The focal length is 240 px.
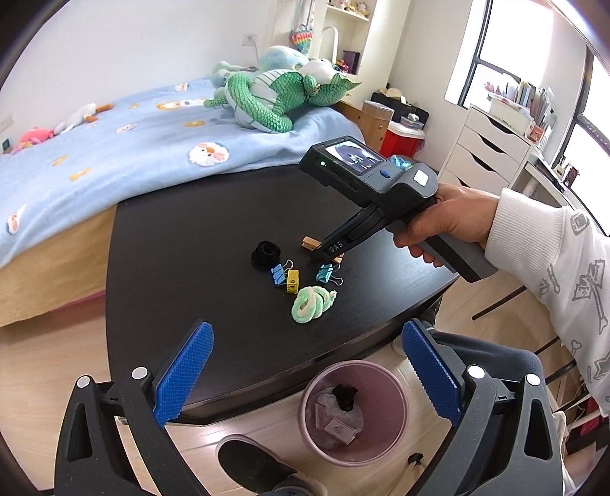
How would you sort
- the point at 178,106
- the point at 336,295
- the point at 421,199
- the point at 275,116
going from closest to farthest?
the point at 421,199
the point at 336,295
the point at 275,116
the point at 178,106

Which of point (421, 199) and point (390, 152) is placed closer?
point (421, 199)

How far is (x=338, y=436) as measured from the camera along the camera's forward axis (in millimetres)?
420

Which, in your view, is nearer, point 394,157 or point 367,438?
point 367,438

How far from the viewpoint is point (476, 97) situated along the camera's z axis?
3.644 feet

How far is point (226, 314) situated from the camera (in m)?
0.250

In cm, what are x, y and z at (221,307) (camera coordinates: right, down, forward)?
(-9.9, 5.6, 25.3)

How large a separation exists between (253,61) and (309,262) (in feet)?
4.803

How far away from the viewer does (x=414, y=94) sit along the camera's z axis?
4.481 feet

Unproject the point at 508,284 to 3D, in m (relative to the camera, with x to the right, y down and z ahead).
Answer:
(1.133, 0.150, 0.961)

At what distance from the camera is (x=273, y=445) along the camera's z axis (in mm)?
432

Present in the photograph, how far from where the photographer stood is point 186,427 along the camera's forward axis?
0.411 metres

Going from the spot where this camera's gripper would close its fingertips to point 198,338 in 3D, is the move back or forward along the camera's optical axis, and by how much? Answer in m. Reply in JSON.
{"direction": "back", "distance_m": 0.037}

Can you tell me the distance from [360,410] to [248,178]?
1.975 ft

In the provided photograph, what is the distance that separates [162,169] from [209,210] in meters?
0.151

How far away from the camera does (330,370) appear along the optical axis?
0.392 m

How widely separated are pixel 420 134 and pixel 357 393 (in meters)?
1.718

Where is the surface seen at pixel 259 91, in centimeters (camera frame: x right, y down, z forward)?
(-12.1, -41.4, 46.6)

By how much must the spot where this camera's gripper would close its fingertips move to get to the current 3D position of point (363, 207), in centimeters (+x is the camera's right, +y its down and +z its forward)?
(5.0, -8.0, 7.2)

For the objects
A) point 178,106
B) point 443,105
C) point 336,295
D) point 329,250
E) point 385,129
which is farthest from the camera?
point 443,105

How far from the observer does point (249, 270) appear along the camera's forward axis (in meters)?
0.295

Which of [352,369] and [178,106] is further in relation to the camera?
[178,106]

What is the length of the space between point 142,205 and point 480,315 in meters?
1.136

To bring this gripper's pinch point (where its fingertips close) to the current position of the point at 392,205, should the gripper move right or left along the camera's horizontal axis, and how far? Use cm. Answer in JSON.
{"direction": "right", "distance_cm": 6.9}

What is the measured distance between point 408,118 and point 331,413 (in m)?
1.751

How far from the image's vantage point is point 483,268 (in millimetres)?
176

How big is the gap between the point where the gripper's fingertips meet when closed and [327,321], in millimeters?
143
